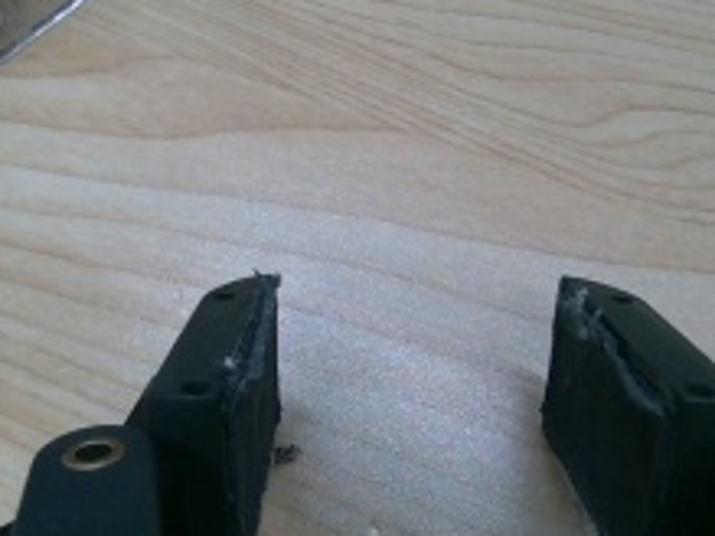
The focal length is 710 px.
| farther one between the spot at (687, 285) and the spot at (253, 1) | the spot at (253, 1) |
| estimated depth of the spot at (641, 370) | 2.9 inches |
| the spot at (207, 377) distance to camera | 2.8 inches |
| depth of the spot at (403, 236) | 5.1 inches |
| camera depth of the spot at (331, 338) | 4.6 inches |
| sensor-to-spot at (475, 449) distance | 4.2 inches |
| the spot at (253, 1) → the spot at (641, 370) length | 5.1 inches |
